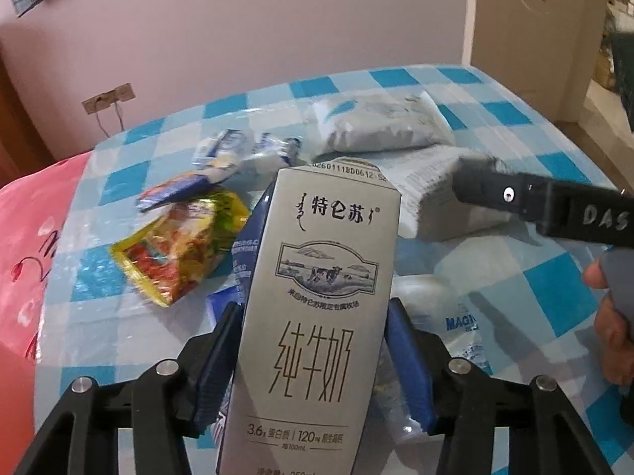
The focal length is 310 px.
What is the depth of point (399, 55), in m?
1.245
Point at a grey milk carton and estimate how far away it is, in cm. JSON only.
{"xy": [319, 328], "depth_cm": 10.4}
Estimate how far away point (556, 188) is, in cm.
8.1
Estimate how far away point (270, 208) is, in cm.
11.5
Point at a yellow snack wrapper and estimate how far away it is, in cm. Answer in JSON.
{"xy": [183, 248], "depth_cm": 18.3}
